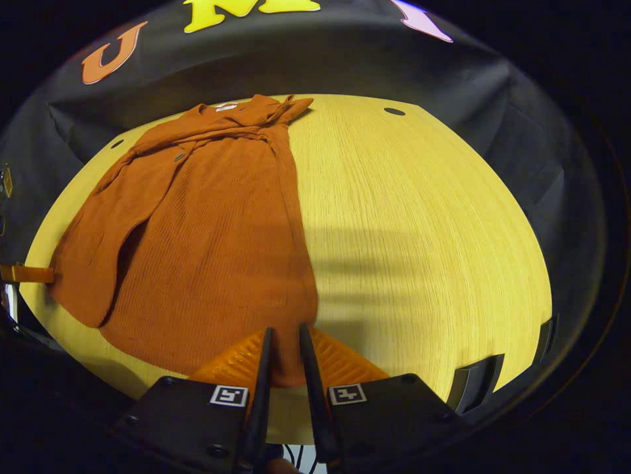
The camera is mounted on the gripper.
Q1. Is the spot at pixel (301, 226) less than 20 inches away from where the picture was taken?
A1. Yes.

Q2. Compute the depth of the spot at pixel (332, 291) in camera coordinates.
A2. Around 6.1 inches.

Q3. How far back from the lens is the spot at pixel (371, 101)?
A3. Around 18.1 inches.

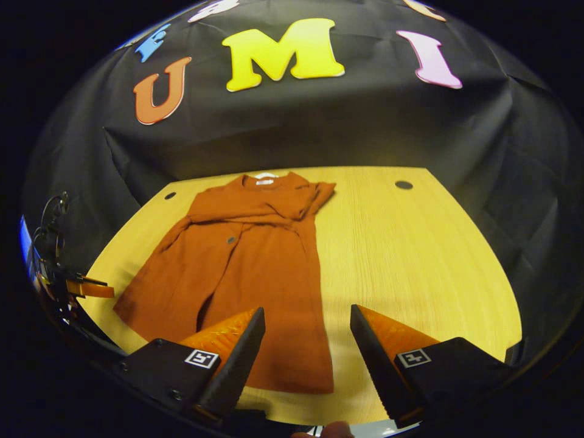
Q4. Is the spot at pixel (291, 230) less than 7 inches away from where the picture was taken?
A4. No.

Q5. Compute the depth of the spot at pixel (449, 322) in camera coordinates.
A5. Around 6.5 inches.

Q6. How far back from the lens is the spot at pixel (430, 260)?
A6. Around 10.5 inches.

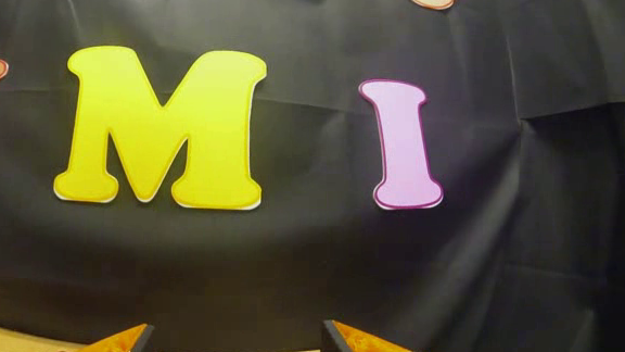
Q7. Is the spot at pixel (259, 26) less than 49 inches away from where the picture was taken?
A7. Yes.

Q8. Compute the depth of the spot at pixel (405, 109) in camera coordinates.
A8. Around 27.7 inches.

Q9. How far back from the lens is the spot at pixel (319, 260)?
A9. Around 24.7 inches.

